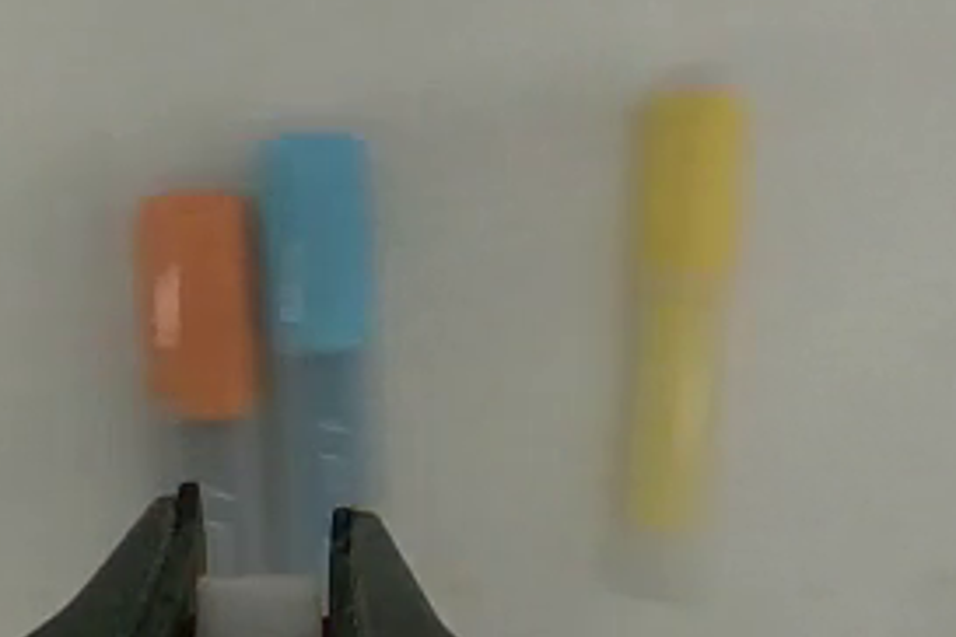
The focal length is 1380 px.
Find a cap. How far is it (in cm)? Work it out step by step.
Position in the image: (316, 239)
Edges: (310, 133), (322, 350)
Apparent size = √((322 - 310)² + (350 - 133)²) = 217 px
True size ≈ 4.8 cm
Distance = focal length · true size / apparent size = 1380 · 4.8 / 217 = 30.5 cm
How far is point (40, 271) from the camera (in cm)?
28.8
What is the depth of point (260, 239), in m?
0.301
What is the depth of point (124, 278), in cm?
29.5
